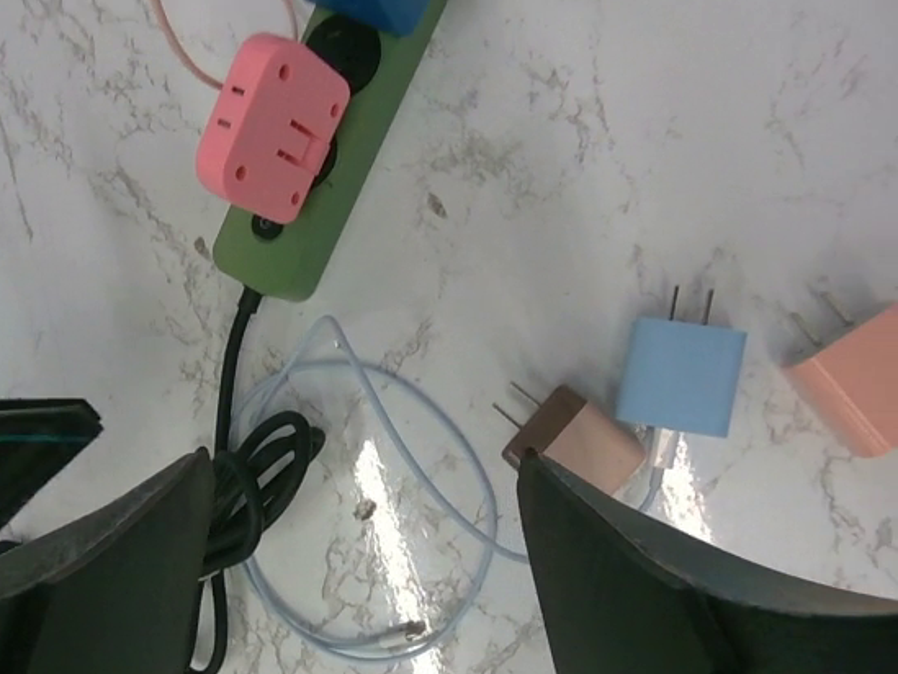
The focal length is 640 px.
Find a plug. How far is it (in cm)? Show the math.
Pixel: (282, 103)
Edges: (238, 206), (306, 48)
Size in pixels = √((306 - 238)² + (206 - 48)²) = 172 px
Actual size ≈ 6.4 cm
Distance = focal length × actual size / size in pixels = 640 × 6.4 / 172 = 23.8 cm
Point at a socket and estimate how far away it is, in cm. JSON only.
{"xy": [278, 259], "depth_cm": 29.5}
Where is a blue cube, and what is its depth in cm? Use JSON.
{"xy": [391, 8], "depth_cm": 25.1}
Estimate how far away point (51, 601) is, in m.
0.077
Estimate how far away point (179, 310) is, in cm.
34.8
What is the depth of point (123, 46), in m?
0.353
